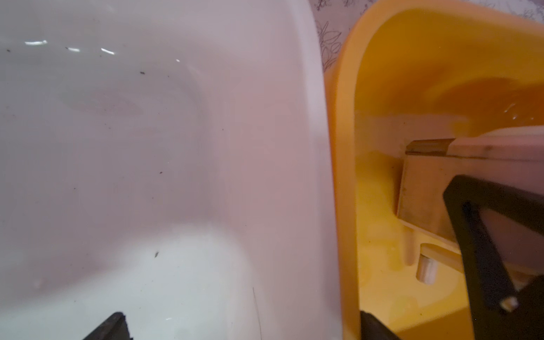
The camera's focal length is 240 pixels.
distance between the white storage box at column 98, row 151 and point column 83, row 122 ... 0.014m
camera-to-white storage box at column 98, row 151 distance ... 0.108m
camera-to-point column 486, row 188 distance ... 0.130m
